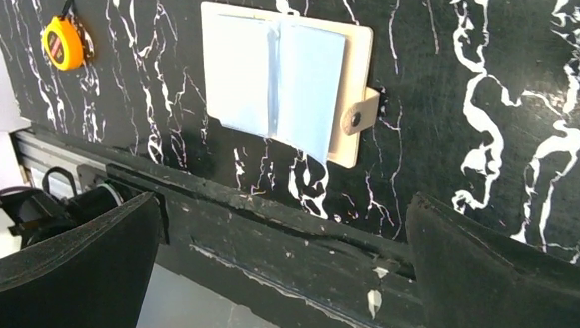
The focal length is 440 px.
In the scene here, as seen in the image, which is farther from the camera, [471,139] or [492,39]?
[471,139]

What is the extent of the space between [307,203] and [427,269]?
254 mm

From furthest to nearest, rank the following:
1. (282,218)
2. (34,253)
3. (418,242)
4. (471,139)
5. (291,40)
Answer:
(282,218)
(291,40)
(471,139)
(418,242)
(34,253)

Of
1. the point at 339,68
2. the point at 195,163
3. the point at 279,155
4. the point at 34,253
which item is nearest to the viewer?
the point at 34,253

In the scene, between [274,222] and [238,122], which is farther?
[274,222]

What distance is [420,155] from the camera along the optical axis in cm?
29.7

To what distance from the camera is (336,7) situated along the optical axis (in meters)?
0.29

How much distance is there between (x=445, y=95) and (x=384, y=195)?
90 millimetres

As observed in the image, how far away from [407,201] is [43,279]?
270 mm

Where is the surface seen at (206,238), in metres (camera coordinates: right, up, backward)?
(-0.095, -0.085, -0.499)

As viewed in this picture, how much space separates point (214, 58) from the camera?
0.37 meters

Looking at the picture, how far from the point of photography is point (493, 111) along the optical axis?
25.7 cm

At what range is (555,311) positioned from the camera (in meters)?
0.07

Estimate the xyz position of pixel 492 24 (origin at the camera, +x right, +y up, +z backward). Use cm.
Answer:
(11.4, 7.8, -24.0)

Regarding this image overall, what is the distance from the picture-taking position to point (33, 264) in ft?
0.28

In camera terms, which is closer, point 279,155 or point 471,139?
point 471,139

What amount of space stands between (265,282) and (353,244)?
126 millimetres

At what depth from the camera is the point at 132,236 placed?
122mm

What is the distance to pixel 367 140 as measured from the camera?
31.9 cm

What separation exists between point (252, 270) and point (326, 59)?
25.7 centimetres

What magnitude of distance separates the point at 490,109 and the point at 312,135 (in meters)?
0.12

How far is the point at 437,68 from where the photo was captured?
0.27 metres

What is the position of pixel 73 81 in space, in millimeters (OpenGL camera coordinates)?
(-283, 108, -559)
